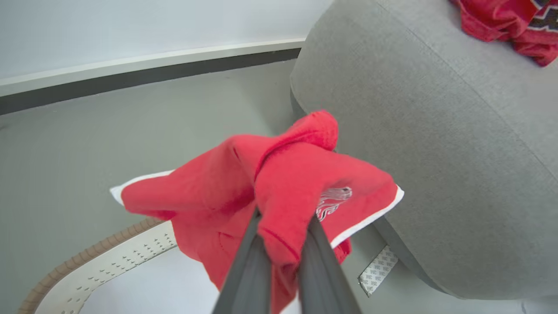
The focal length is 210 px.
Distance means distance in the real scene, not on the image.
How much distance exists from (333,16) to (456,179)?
31.6cm

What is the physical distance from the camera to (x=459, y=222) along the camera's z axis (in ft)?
0.963

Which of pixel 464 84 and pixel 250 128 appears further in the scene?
pixel 250 128

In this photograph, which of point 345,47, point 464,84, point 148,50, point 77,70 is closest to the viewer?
point 464,84

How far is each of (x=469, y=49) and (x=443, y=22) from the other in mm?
55

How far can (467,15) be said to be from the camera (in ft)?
0.908

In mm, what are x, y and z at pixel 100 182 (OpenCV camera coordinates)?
(-327, 29, 379)

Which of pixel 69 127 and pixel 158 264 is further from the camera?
pixel 69 127

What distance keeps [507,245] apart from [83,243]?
0.616 m

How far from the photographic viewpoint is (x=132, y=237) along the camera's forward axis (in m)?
0.232

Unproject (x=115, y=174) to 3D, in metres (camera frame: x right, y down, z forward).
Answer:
(-0.310, 0.016, 0.392)

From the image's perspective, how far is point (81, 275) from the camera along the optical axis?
21.3 centimetres

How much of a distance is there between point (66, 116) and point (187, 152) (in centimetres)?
25.2

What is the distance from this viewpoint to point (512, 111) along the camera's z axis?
0.810ft

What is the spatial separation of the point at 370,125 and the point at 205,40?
0.430 metres

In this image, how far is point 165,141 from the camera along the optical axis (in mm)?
455

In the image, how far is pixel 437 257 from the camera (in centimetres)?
34.2

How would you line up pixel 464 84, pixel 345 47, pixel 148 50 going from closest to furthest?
pixel 464 84, pixel 345 47, pixel 148 50

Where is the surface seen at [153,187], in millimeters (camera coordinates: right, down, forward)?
(-83, 14, 138)

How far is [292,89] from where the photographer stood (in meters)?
0.484

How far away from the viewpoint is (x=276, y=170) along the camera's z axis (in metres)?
0.088

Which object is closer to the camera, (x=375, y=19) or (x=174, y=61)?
(x=375, y=19)
